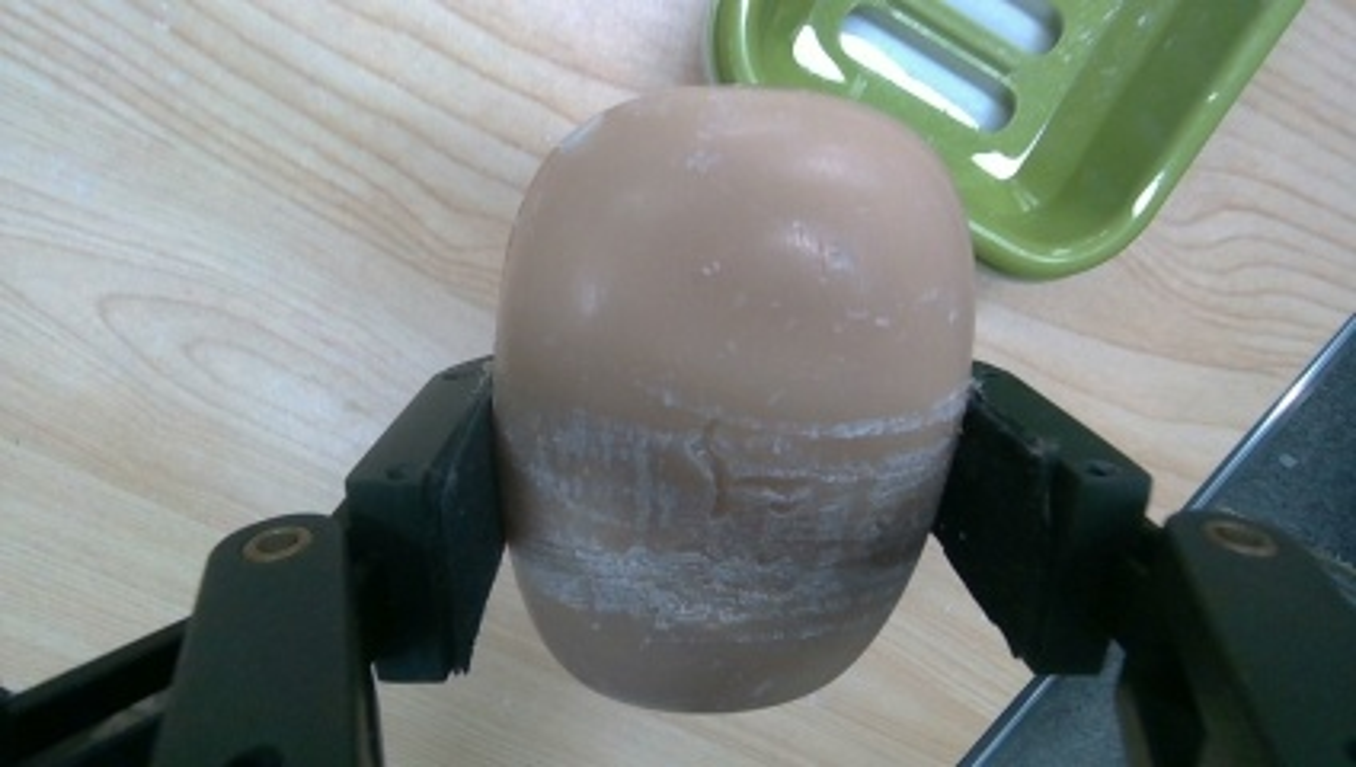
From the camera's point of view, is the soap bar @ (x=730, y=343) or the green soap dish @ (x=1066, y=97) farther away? The green soap dish
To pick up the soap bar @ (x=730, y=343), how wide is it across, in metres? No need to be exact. 0.05 m
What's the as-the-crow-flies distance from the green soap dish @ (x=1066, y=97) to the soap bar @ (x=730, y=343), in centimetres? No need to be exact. 13 cm
